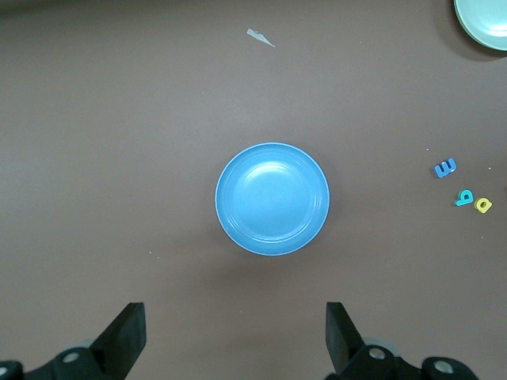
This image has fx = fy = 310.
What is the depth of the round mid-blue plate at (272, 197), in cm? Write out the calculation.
Actual span ≈ 19.7 cm
Edges: (215, 199), (329, 199)
Span in pixels = 329 − 215 = 114 px
Depth = focal length × actual span ÷ span in pixels = 310 × 19.7 ÷ 114 = 53.6 cm
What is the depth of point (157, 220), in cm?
55.8
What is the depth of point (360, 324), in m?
0.583
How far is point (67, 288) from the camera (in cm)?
57.0
